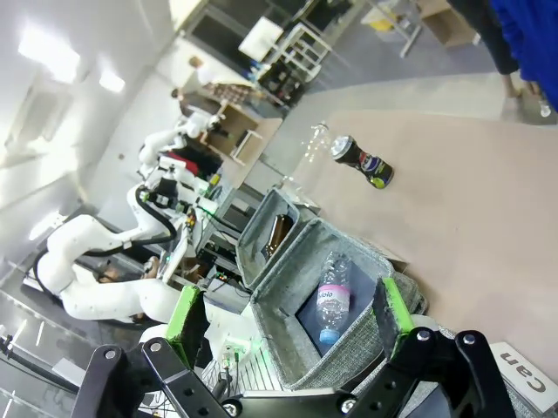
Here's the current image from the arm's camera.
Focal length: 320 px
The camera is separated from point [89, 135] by 377.1 centimetres.
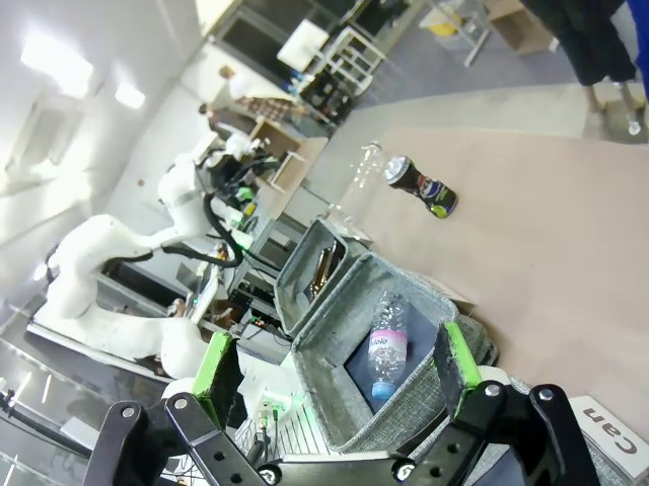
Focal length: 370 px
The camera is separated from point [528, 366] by 35.5 centimetres.
